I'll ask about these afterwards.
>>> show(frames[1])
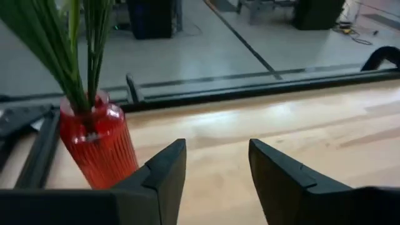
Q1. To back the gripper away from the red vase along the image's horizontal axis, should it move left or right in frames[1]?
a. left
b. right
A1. b

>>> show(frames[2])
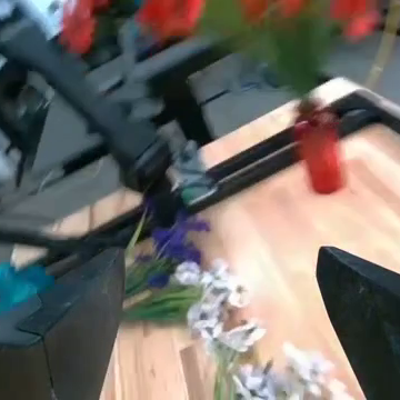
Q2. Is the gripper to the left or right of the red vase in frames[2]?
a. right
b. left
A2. b

